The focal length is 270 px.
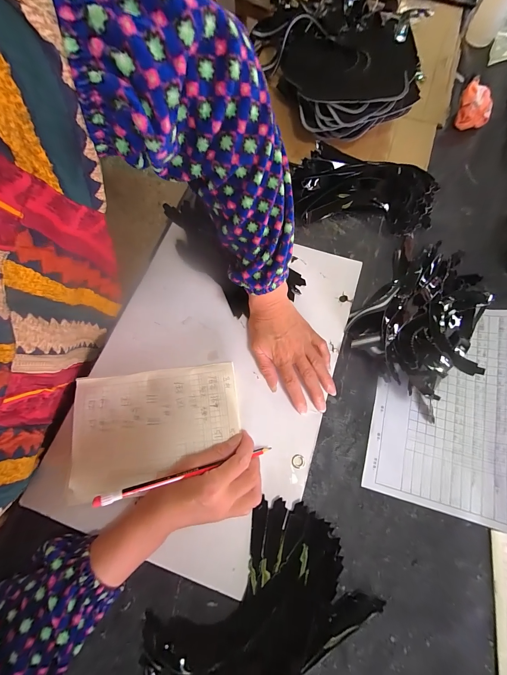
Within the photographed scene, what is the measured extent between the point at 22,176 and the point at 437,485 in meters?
0.49

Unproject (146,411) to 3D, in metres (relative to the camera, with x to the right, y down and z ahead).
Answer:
(-0.138, 0.098, 0.348)

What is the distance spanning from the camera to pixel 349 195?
45.9 centimetres

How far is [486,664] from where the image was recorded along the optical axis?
0.909 ft

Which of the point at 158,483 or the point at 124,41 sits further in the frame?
the point at 158,483

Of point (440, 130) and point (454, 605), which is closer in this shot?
point (454, 605)

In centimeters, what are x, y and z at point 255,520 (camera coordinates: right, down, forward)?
(0.3, 21.5, 31.0)

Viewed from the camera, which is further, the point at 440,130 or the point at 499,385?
the point at 440,130

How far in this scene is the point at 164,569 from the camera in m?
0.29

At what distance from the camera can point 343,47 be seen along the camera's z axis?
1.694 feet

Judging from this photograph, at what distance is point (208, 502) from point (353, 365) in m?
0.25

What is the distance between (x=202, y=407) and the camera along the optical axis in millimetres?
344

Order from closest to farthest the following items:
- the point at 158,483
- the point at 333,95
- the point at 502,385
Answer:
the point at 158,483, the point at 502,385, the point at 333,95

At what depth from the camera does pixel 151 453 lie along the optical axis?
330 millimetres

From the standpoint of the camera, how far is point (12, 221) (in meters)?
0.19

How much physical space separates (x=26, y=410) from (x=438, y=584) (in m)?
0.49

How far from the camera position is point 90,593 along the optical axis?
0.25 m

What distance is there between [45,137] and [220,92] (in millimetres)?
113

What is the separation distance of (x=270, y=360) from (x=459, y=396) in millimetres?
266

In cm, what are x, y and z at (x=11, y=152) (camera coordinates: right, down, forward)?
(-13.3, -10.1, 15.2)

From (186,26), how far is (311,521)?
41.4 cm

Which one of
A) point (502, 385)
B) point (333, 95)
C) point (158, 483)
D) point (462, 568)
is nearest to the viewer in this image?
point (158, 483)

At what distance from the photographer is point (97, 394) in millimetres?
352
